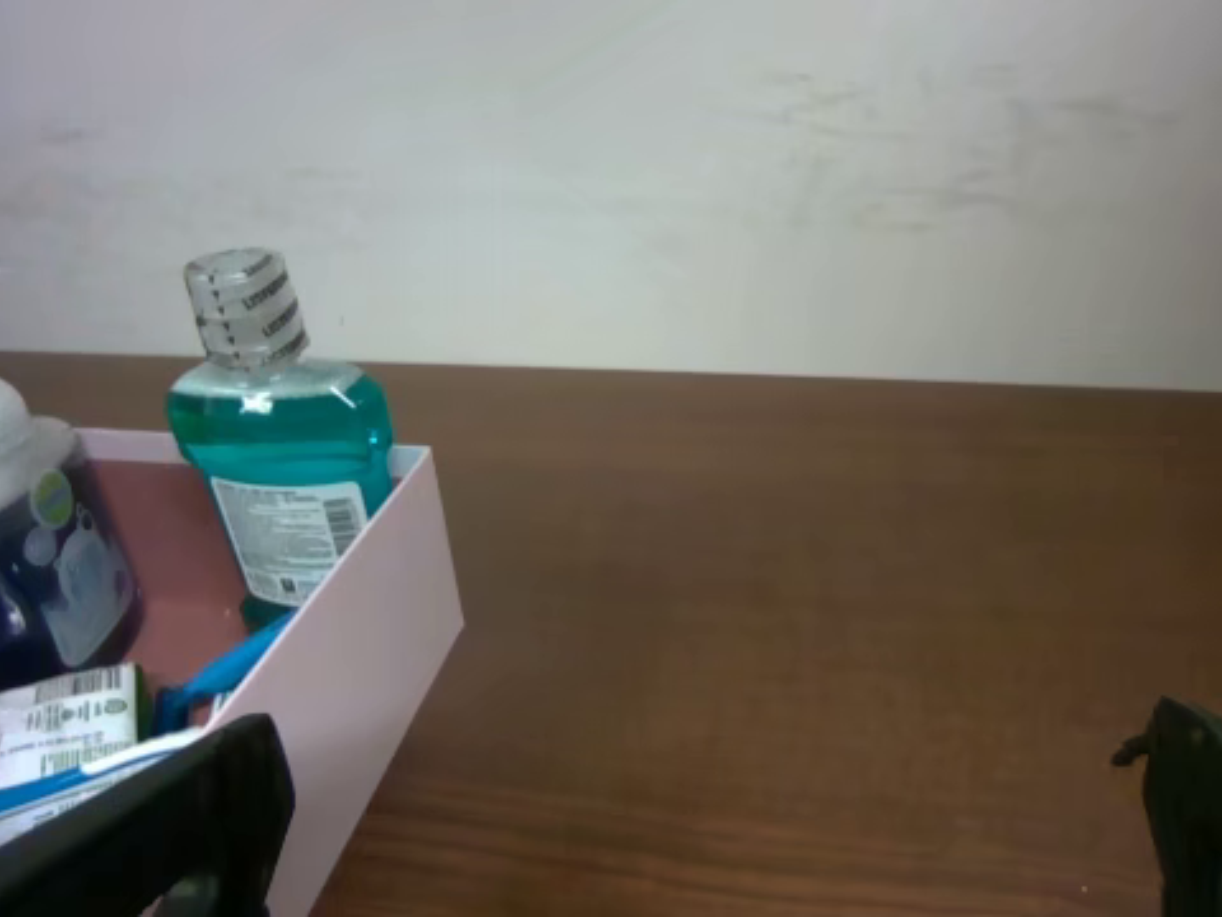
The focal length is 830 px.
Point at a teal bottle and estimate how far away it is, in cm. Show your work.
Pixel: (276, 416)
Endpoints: (188, 459), (378, 386)
Size in pixels = √((378 − 188)² + (459 − 386)²) = 204 px
True size ≈ 7.3 cm
Depth = focal length × true size ÷ size in pixels = 830 × 7.3 ÷ 204 = 29.7 cm
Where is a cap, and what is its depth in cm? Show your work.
Pixel: (243, 296)
Endpoints: (229, 250), (262, 366)
Size in pixels = √((262 − 229)² + (366 − 250)²) = 121 px
True size ≈ 3.9 cm
Depth = focal length × true size ÷ size in pixels = 830 × 3.9 ÷ 121 = 26.8 cm
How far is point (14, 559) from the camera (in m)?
0.298
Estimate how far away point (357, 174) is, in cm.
59.2
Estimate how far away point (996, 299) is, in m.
0.576
